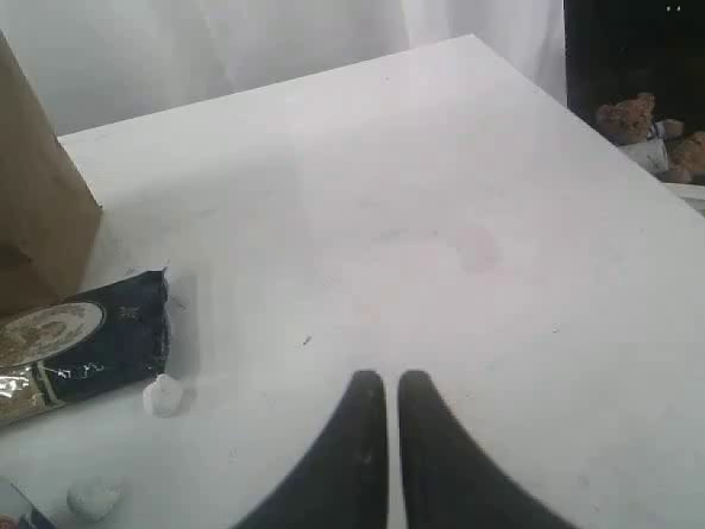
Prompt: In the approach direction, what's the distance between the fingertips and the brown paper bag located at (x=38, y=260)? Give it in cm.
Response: 28 centimetres

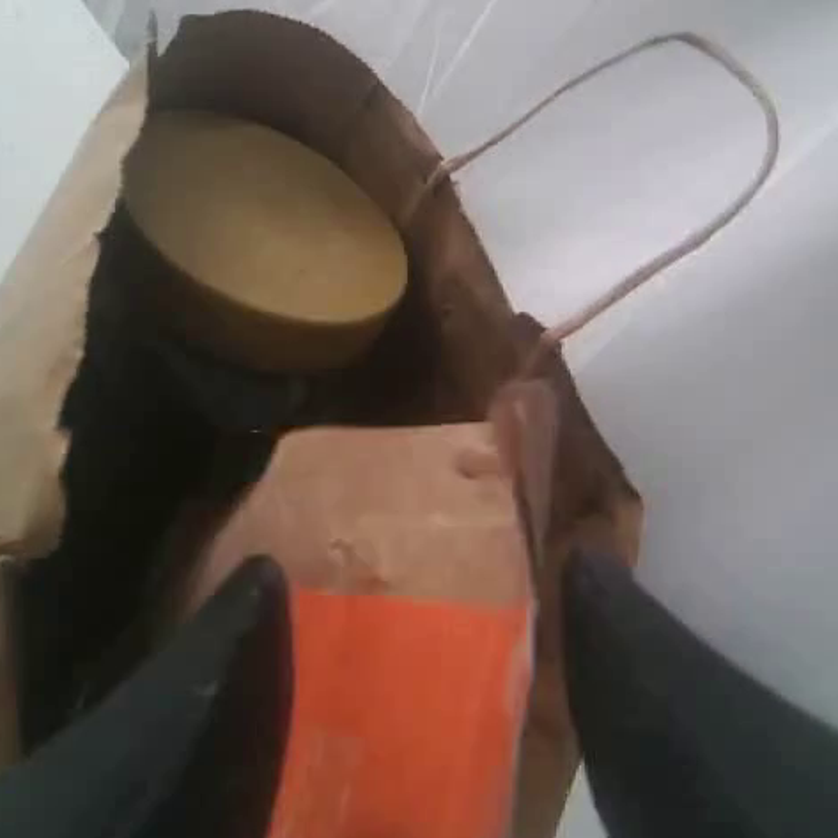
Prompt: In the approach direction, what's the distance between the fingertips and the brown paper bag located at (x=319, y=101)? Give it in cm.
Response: 20 centimetres

